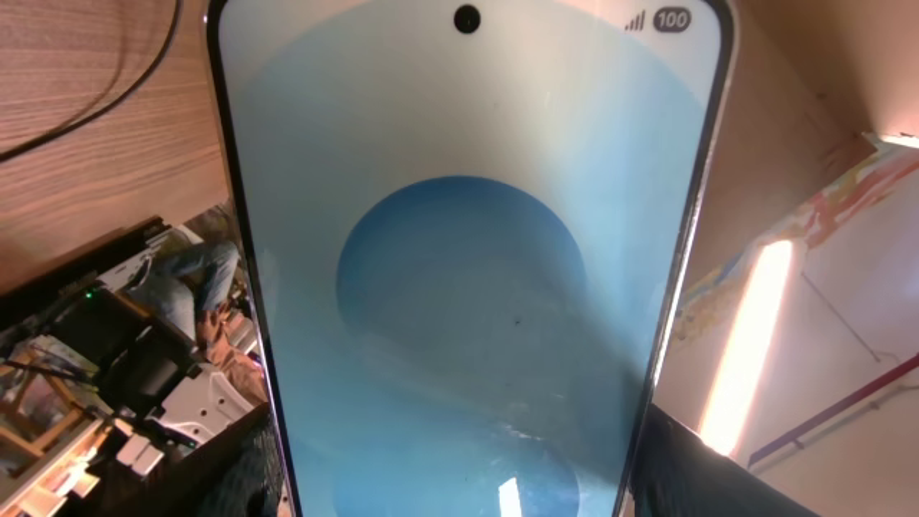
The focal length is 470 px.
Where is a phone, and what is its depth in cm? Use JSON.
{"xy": [467, 137], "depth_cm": 6.7}
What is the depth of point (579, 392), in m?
0.085
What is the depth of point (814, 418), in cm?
277.1
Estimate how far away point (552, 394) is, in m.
0.086
